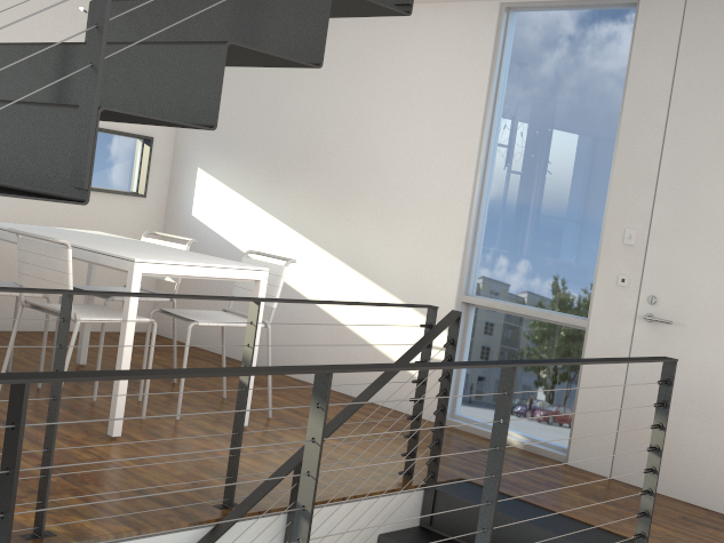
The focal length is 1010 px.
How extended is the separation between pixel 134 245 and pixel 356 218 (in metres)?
1.40

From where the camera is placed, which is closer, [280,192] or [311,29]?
[311,29]

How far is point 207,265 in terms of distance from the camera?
4.30 meters

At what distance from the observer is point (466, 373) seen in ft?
17.3

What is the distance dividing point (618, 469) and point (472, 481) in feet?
2.58

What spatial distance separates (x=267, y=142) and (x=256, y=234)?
577 mm

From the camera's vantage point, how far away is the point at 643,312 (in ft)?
14.7

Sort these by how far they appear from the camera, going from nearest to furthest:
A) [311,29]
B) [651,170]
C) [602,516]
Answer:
[311,29], [602,516], [651,170]

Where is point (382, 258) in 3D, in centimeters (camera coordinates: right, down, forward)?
(11, -7, 560)

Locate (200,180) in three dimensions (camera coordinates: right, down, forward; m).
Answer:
(-1.06, -0.60, 6.75)

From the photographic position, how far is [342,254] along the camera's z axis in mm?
5814

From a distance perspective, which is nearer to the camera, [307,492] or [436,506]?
[307,492]

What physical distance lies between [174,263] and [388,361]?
5.61 ft

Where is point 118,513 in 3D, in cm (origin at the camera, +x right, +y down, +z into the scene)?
(-76, 76, 321)

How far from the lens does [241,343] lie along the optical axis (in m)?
6.38

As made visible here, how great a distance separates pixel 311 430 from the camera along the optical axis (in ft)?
7.16

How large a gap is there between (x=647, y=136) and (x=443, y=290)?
4.45 ft

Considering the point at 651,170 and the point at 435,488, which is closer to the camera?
the point at 435,488

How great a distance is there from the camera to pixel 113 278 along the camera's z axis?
6.78 metres

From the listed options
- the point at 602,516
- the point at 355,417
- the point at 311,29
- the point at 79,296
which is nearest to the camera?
the point at 311,29

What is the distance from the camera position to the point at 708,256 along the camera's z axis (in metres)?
4.30

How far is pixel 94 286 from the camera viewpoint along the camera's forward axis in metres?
5.38

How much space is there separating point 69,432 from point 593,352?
233 centimetres
